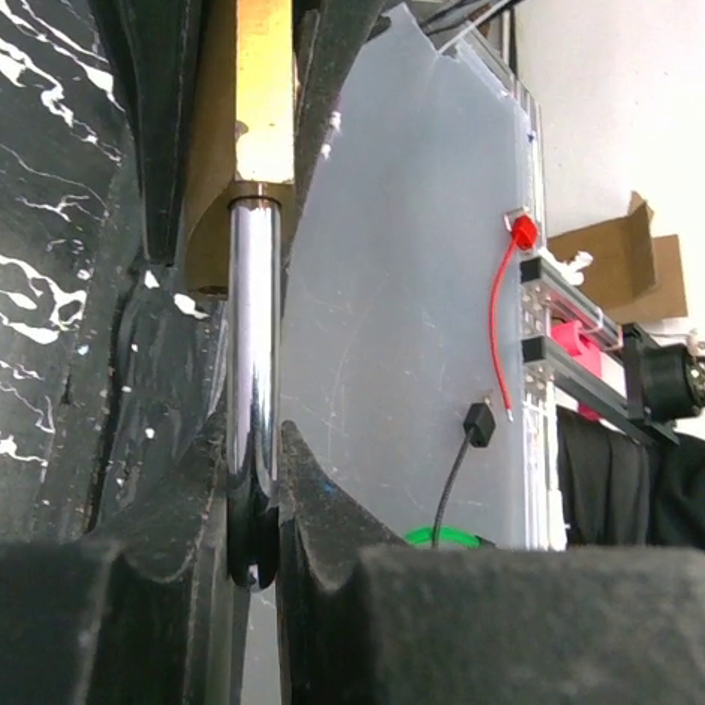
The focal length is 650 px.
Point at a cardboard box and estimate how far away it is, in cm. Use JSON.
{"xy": [633, 279], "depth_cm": 196.3}
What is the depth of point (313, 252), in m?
0.532
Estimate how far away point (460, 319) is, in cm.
67.9
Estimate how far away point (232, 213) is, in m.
0.097
